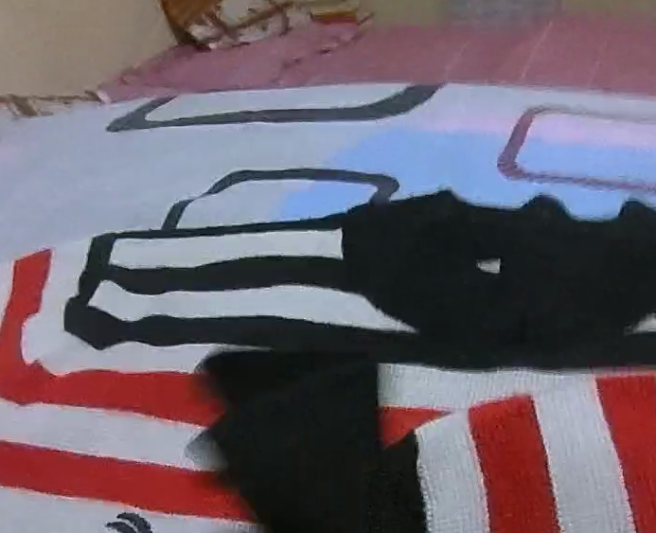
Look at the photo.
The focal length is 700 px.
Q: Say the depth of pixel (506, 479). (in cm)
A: Maybe 17.2 centimetres.
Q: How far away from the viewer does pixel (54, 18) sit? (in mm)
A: Approximately 1492 millimetres.
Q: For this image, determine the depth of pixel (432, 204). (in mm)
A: Roughly 327 millimetres.
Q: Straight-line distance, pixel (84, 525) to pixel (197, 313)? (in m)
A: 0.108 metres or so.
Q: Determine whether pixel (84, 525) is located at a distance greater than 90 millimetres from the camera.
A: Yes
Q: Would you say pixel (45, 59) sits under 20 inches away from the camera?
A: No
